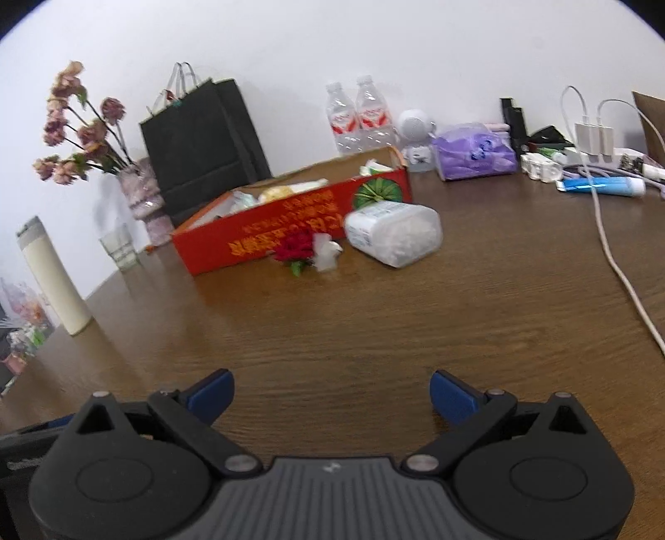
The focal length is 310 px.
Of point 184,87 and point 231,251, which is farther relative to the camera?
point 184,87

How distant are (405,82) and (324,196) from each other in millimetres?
432

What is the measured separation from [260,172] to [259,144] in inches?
2.93

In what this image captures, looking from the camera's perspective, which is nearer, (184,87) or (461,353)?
(461,353)

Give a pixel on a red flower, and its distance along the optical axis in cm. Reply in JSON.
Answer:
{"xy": [296, 248], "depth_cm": 32.9}

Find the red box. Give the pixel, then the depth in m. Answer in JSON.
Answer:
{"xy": [266, 241], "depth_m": 0.380}

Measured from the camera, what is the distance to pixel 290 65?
543 mm

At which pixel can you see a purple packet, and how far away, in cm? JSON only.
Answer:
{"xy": [476, 151], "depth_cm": 43.3}

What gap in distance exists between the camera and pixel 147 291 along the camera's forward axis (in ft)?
1.48

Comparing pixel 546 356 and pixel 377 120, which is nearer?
pixel 546 356

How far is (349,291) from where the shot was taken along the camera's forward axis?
0.27 metres

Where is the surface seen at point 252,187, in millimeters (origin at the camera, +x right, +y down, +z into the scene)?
(-157, -219, 563)

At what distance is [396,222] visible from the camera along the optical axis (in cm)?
26.7

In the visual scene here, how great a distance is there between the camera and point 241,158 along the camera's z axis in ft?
1.89

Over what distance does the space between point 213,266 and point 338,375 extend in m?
0.29

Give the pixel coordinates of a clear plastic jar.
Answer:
(395, 234)

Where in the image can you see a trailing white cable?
[611, 258]

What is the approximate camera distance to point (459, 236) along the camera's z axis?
302 millimetres

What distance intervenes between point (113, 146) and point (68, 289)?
465 millimetres

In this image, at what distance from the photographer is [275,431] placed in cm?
16.7

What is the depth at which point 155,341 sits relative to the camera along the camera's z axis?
302 millimetres

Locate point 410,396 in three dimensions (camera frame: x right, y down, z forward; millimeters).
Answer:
(43, 54, 163)
